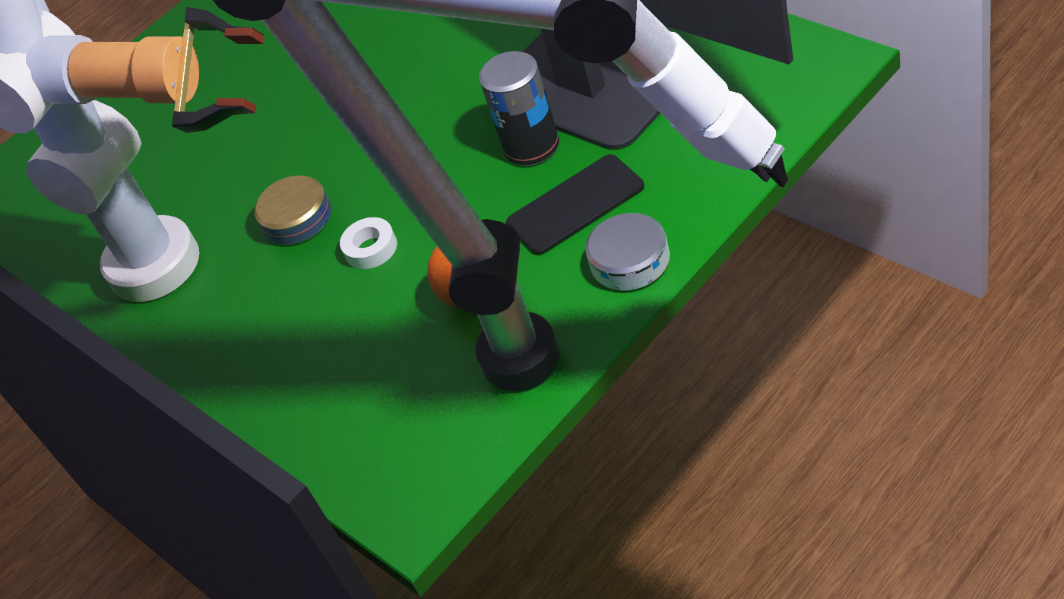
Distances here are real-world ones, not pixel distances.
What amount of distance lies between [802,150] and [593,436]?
0.709 meters

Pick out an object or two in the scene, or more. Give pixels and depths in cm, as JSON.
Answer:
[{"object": "can", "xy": [628, 251], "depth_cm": 147.3}]

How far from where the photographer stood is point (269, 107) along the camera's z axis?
1.826 metres

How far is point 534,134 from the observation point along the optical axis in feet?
5.267

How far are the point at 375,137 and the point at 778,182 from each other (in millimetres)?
343

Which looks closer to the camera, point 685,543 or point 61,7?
point 685,543

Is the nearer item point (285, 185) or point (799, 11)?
point (285, 185)

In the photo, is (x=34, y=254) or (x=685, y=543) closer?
(x=34, y=254)

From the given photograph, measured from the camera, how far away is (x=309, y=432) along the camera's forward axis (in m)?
1.463

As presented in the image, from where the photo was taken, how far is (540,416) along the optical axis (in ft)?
4.615

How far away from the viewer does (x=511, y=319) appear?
54.21 inches

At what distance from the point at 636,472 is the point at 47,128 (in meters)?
0.985

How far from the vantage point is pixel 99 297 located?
1668 millimetres

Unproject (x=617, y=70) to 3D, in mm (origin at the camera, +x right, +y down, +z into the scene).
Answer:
(102, -273, 1700)

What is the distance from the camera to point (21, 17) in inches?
52.71

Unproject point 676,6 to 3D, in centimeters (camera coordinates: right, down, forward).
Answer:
(15.2, -30.7, 150.0)

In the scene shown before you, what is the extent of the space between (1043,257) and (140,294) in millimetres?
1325

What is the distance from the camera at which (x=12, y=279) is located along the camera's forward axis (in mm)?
1379
